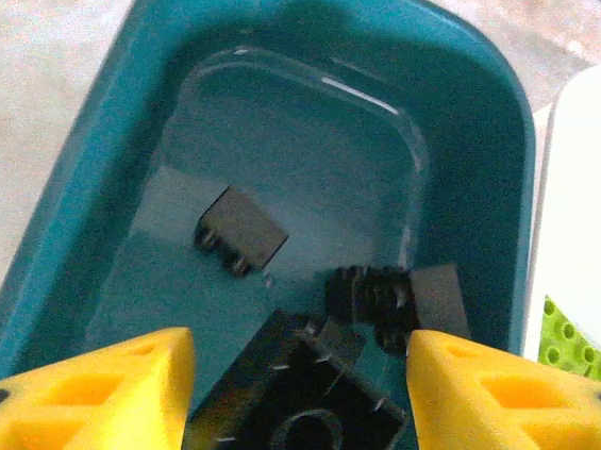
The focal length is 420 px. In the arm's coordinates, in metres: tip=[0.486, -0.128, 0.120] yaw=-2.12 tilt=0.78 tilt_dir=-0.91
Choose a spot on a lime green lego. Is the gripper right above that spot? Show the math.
Lime green lego: pixel (565, 349)
Spot straight below the gripper: (226, 330)
Offset right in the picture ≈ 0.165 m
Offset up in the picture ≈ -0.009 m
Picture right, in the arm's axes = (cos(yaw), sin(yaw)) = (cos(-2.12), sin(-2.12)) = (-0.522, -0.853)
Picture up, in the arm's axes = (-sin(yaw), cos(yaw)) = (0.853, -0.522)
Move = offset right × picture right + offset up × picture up = 0.165 × (-0.522, -0.853) + (-0.009) × (0.853, -0.522) = (-0.094, -0.136) m
Goal = tip + move = (0.486, -0.128) + (-0.094, -0.136) = (0.392, -0.264) m
Length of the move = √((-0.094)² + (-0.136)²) = 0.165 m
Lined up (within 0.02 m)? 0.165 ≥ 0.02, so no
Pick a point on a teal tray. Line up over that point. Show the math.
Teal tray: pixel (272, 71)
Spot straight below the gripper: (226, 330)
Offset right in the picture ≈ 0.016 m
Offset up in the picture ≈ 0.127 m
Picture right, in the arm's axes = (cos(yaw), sin(yaw)) = (cos(-2.12), sin(-2.12)) = (-0.522, -0.853)
Picture up, in the arm's axes = (-sin(yaw), cos(yaw)) = (0.853, -0.522)
Move = offset right × picture right + offset up × picture up = 0.016 × (-0.522, -0.853) + 0.127 × (0.853, -0.522) = (0.100, -0.080) m
Goal = tip + move = (0.486, -0.128) + (0.100, -0.080) = (0.586, -0.208) m
Length of the move = √(0.100² + (-0.080)²) = 0.128 m
Lined up to begin with (within 0.02 m)? 0.128 ≥ 0.02, so no
